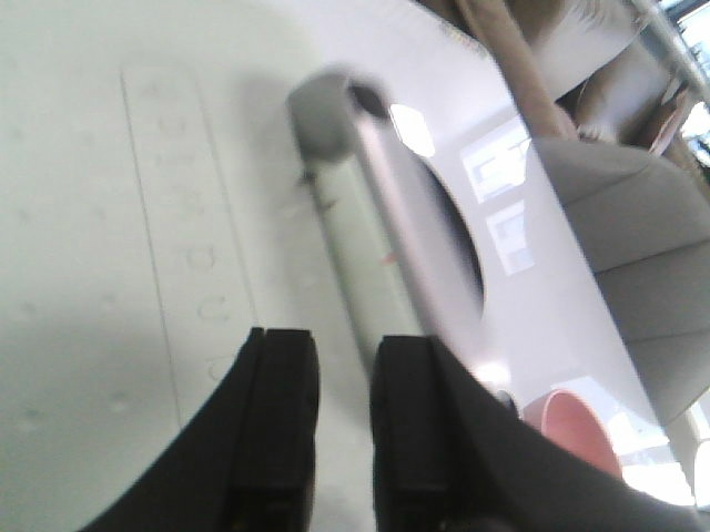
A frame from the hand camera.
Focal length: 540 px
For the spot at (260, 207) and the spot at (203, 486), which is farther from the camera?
spot at (260, 207)
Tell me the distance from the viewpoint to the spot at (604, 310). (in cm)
81.3
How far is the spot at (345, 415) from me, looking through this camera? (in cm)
17.9
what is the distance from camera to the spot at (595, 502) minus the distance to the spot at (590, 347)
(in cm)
-64.7
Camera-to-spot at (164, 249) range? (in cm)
16.7
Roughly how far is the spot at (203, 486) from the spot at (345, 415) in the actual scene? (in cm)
11.6
